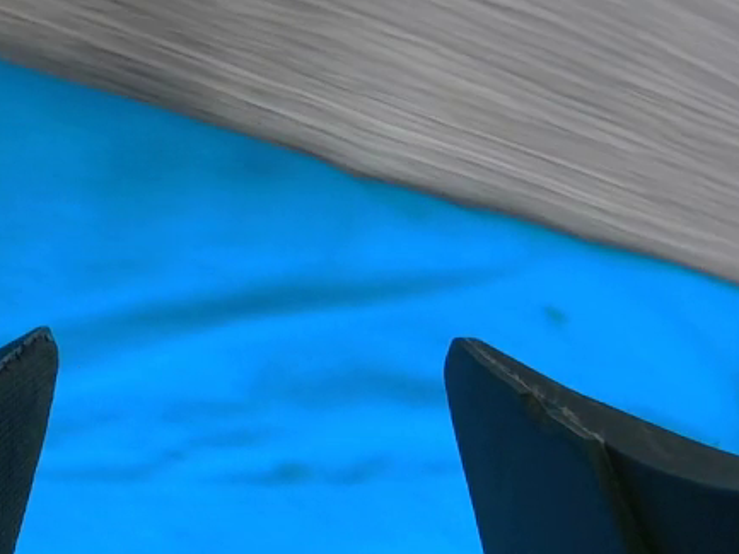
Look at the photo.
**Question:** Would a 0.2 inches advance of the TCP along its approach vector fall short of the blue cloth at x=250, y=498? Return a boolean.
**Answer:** True

